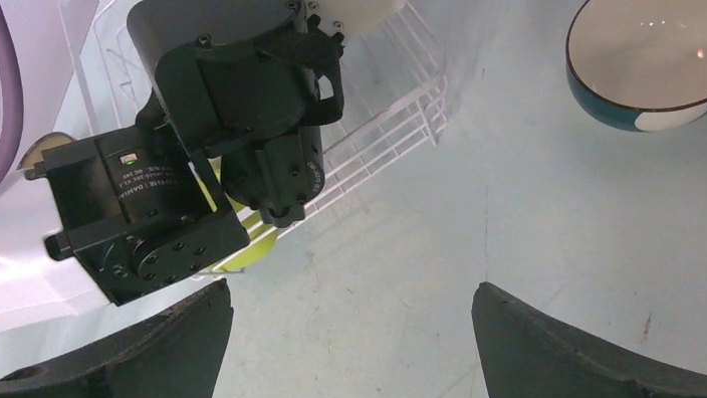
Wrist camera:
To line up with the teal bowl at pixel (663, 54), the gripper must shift right.
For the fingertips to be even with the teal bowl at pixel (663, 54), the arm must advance 232 mm.
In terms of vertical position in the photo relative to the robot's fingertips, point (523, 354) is further down.
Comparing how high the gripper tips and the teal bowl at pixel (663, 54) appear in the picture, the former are lower.
